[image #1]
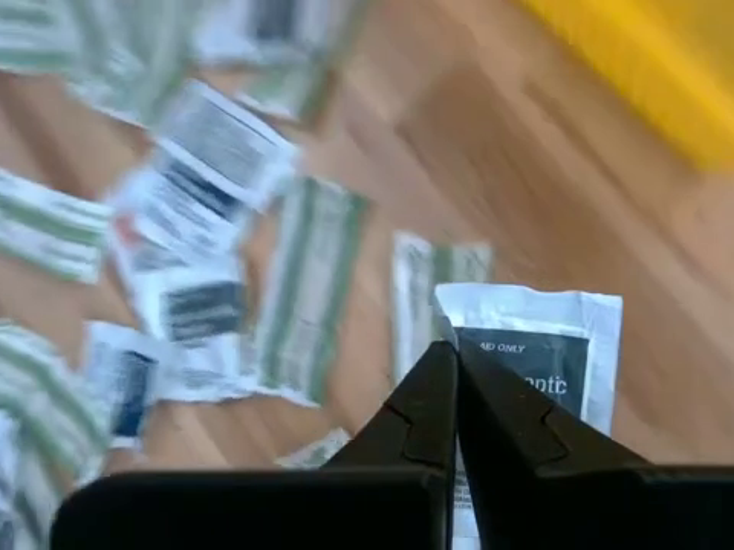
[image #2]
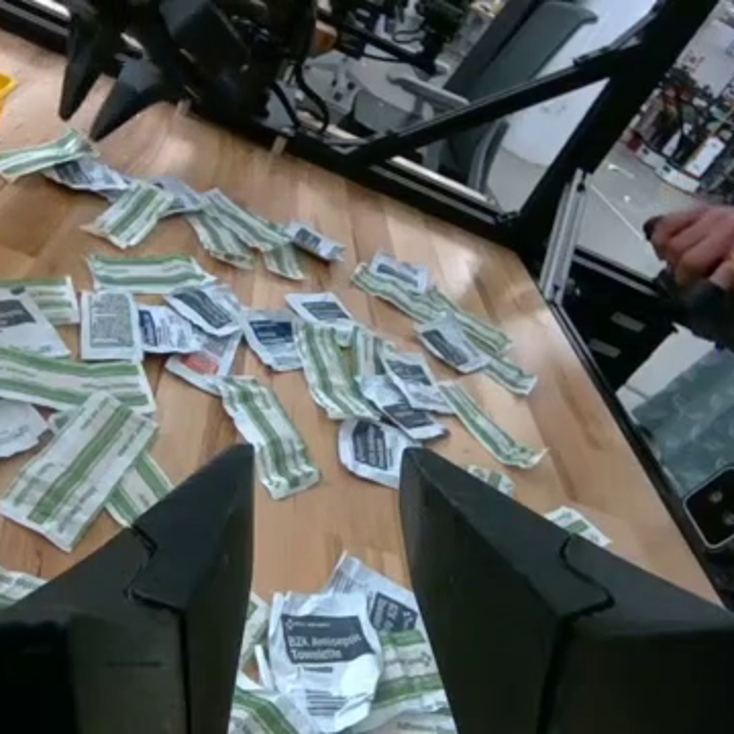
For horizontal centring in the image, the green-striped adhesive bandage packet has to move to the right.
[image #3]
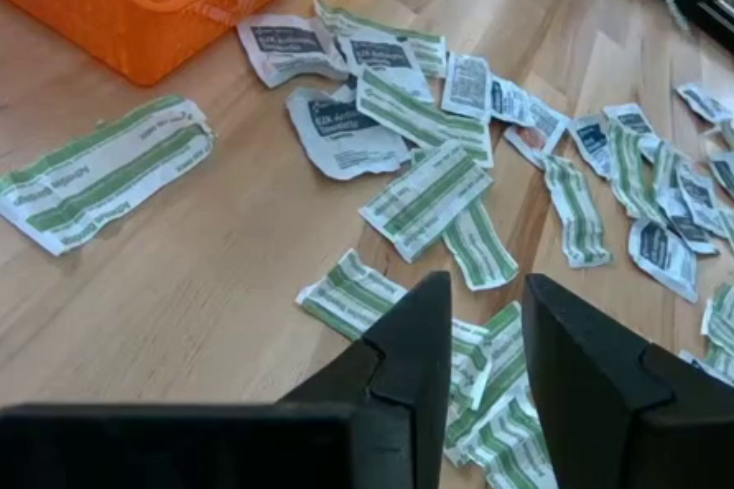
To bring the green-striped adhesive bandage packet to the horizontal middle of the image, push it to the right.
